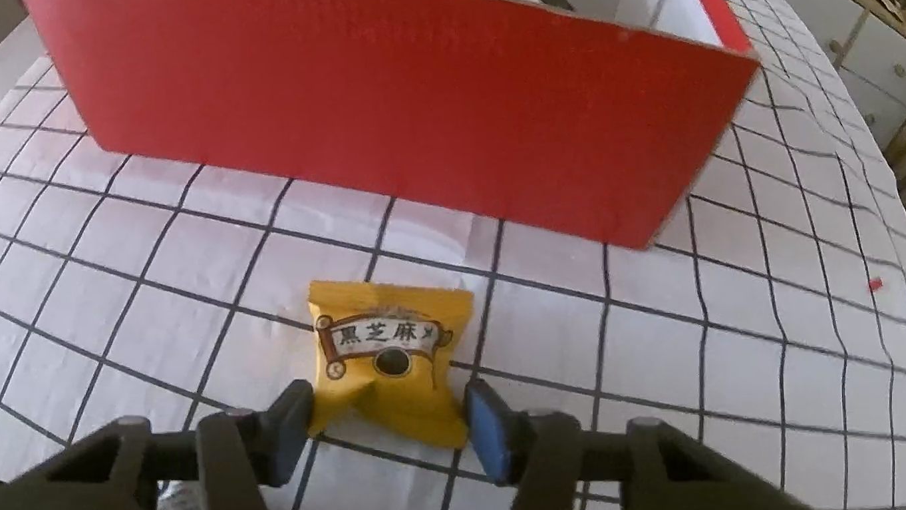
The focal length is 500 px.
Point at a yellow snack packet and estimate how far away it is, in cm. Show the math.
Pixel: (384, 341)
Opposite edges: (385, 426), (391, 285)
Size in the image = sqrt((391 - 385)^2 + (426 - 285)^2) = 141 px
Physical size: about 4.2 cm
Depth = focal length * physical size / size in the image = 500 * 4.2 / 141 = 14.9 cm
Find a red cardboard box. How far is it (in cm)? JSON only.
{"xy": [343, 70], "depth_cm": 15.1}
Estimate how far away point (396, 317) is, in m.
0.144
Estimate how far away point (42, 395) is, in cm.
16.4
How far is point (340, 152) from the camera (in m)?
0.191
